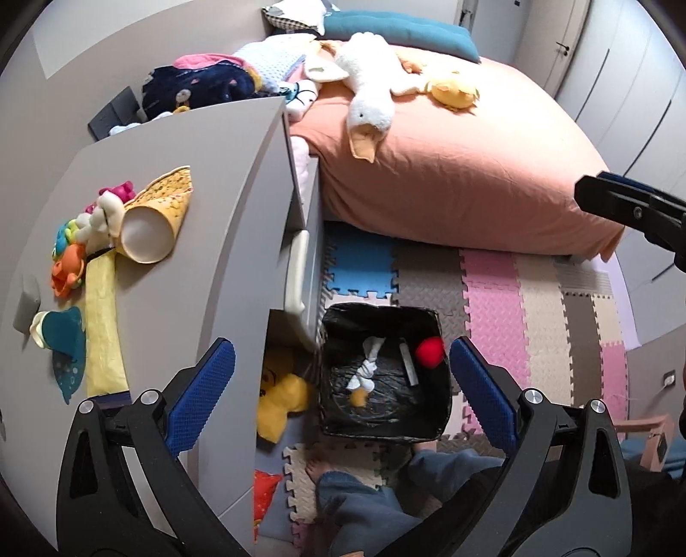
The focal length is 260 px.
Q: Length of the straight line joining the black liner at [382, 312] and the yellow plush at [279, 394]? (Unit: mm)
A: 403 mm
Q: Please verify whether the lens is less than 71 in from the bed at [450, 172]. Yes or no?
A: yes
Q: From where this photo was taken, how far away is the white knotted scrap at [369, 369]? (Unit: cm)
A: 81.4 cm
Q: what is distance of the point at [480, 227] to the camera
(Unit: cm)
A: 90.4 cm
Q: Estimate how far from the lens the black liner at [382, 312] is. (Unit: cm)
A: 73.6 cm
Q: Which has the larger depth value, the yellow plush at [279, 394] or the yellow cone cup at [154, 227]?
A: the yellow plush
